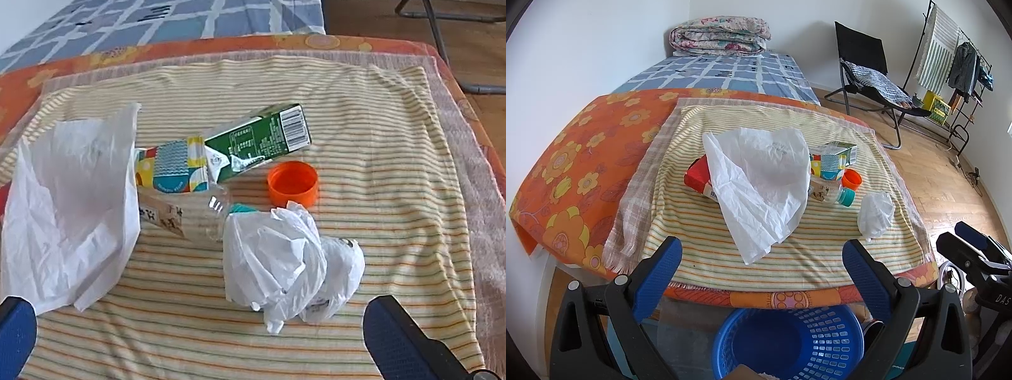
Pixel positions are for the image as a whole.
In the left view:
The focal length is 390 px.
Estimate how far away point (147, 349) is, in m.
0.278
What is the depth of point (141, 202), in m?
0.331
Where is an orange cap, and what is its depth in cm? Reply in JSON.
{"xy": [292, 183], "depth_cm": 36.4}
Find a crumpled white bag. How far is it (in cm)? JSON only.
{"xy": [286, 263], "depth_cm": 22.6}
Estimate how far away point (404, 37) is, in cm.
124.8
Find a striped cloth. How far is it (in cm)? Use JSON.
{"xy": [208, 355], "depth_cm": 26.8}
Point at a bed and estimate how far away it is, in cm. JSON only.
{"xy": [182, 6], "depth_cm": 97.2}
